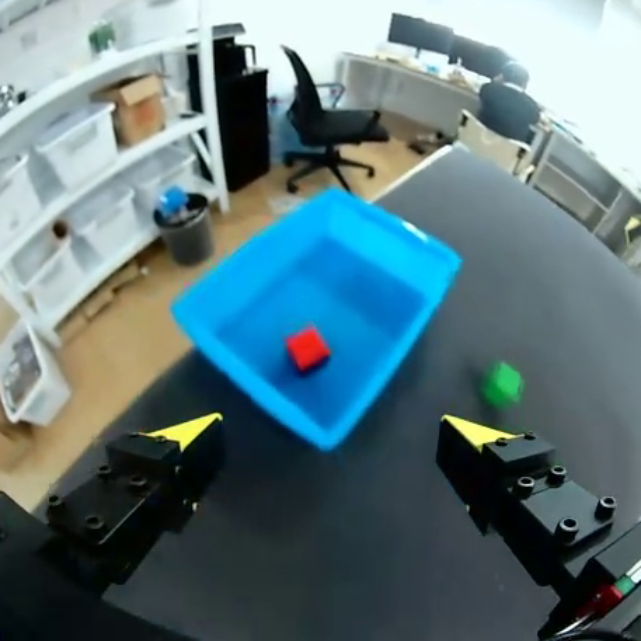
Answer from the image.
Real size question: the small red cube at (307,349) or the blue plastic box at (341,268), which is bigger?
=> blue plastic box
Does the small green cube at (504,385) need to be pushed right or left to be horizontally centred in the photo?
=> left
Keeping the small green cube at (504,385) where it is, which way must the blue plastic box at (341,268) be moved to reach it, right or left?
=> right
